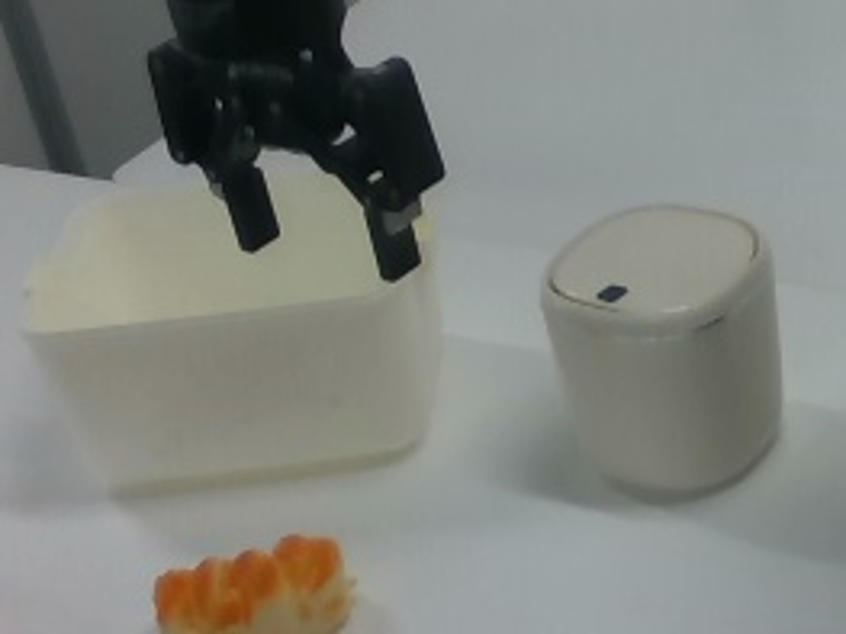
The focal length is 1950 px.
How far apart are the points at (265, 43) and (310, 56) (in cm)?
2.2
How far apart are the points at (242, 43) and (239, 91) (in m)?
0.05
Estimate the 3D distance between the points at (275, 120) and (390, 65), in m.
0.06
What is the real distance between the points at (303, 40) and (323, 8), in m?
0.02
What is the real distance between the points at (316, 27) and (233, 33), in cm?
3.6
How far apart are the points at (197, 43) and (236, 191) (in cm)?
10.5
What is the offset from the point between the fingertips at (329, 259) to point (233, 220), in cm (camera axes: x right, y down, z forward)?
-4.8, -1.9, 0.8
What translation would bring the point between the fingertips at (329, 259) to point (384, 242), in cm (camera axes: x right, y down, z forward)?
3.3, -0.5, -4.2
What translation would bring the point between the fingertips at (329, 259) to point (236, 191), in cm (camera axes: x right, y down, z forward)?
-4.5, -3.2, 0.2
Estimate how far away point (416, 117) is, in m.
0.86
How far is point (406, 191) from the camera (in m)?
0.86
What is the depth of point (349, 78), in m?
0.85
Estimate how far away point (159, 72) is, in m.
0.91
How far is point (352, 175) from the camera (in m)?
0.87
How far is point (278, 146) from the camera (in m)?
0.89
